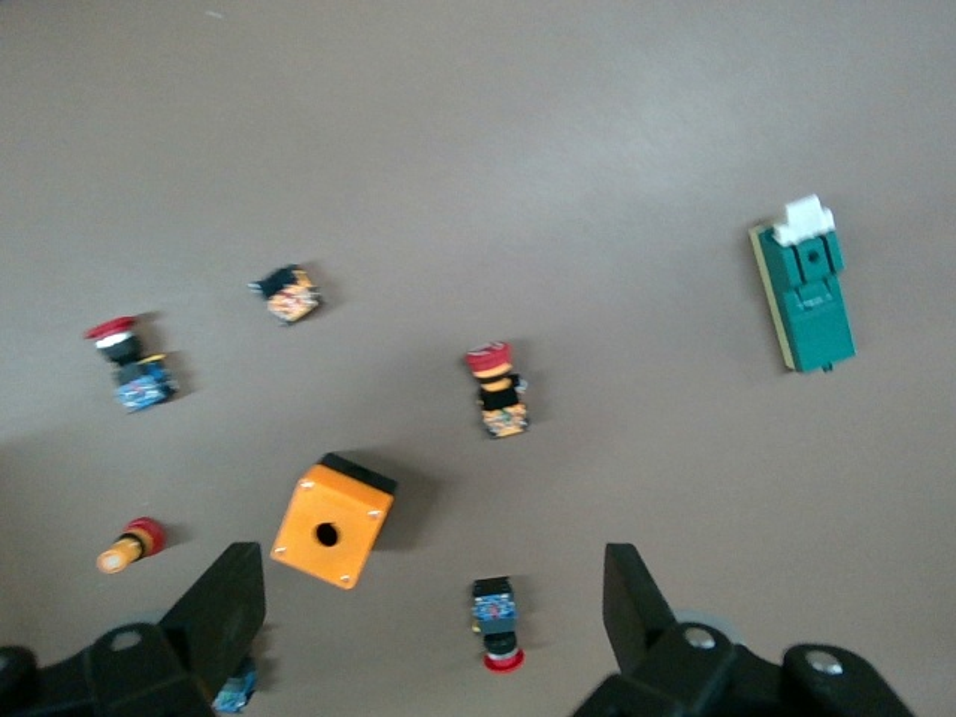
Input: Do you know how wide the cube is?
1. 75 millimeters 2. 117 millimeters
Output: 1
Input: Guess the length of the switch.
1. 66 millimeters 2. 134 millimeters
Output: 2
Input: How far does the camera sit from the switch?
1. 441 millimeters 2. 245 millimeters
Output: 1
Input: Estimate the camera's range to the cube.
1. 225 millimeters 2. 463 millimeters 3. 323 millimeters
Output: 2
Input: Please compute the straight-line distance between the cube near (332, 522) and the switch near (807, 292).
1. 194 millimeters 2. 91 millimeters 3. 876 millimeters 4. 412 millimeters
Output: 4
